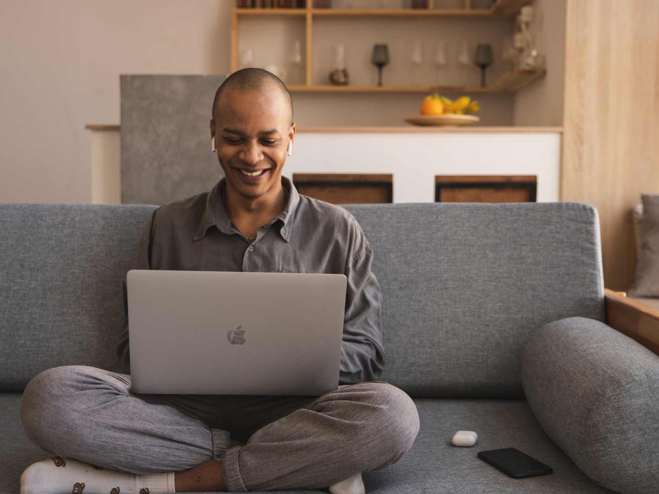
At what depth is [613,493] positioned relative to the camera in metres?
1.21

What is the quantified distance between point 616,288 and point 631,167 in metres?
0.61

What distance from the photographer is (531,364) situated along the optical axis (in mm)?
1540

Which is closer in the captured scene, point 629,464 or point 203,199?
point 629,464

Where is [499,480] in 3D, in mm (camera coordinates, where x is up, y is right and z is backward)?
(-392, 287, -1218)

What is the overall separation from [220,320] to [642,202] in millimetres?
2827

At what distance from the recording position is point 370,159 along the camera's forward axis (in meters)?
3.52

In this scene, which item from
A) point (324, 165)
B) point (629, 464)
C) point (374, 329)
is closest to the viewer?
point (629, 464)

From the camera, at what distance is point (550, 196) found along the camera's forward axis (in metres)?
3.56

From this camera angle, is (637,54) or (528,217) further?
(637,54)

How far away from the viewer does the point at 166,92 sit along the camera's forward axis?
3.34 metres

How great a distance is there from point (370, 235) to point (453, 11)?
361 centimetres

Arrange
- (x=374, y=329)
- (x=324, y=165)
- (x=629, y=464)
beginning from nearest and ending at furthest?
(x=629, y=464) → (x=374, y=329) → (x=324, y=165)

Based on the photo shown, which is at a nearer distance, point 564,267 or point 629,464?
point 629,464

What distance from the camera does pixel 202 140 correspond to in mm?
3360

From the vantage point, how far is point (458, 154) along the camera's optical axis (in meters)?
3.49

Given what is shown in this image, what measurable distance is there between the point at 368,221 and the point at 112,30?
4.09 meters

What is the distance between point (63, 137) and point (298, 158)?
2486 millimetres

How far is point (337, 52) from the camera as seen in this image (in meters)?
5.08

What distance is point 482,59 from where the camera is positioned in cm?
485

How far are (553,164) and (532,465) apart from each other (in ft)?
8.35

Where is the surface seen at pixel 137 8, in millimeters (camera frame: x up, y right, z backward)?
(1709, -1372, -5148)

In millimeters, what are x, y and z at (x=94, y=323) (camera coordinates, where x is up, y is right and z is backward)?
(-175, -539, -1645)
